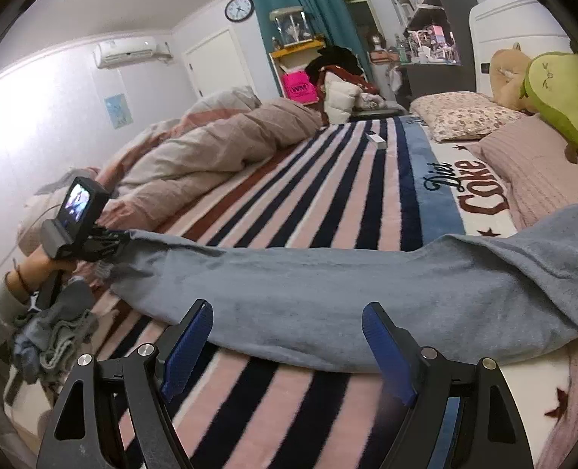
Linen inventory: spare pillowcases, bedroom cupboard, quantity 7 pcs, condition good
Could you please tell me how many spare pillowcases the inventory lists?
7 pcs
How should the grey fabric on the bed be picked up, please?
Pinch an edge and lift gently.
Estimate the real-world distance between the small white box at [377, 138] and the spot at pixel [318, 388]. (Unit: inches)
27.0 in
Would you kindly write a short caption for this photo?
A grey piece of fabric lies spread across a bed in a cluttered bedroom.
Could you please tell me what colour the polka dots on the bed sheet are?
It has stripes, not polka dots.
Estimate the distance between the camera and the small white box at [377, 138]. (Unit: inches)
25.2 in
